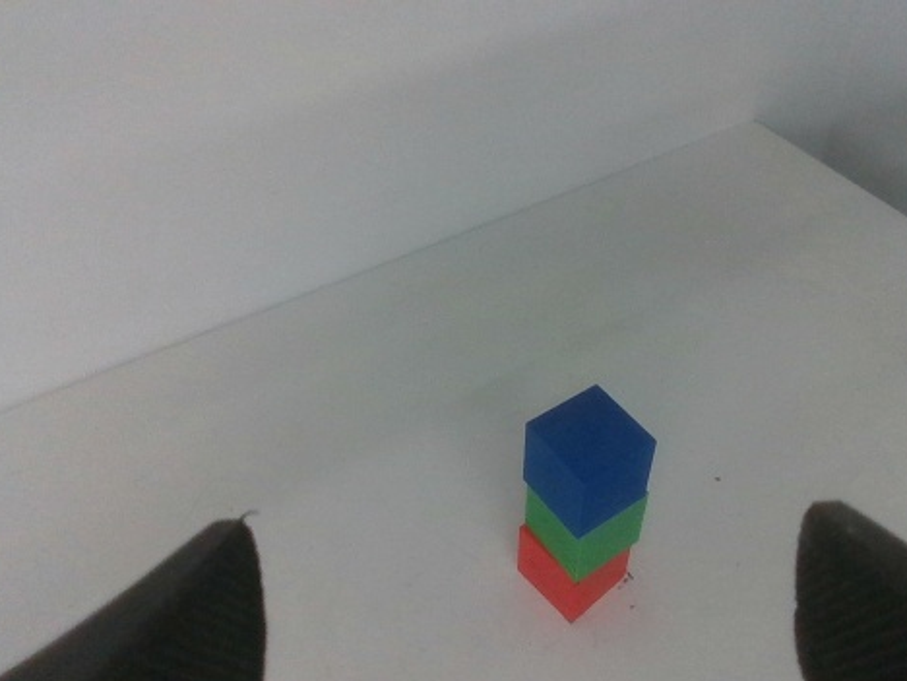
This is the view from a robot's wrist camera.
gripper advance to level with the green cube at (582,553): 12.3 in
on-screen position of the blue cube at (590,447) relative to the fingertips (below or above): above
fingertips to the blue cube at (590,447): 13.3 in
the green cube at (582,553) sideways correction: 1.6 in right
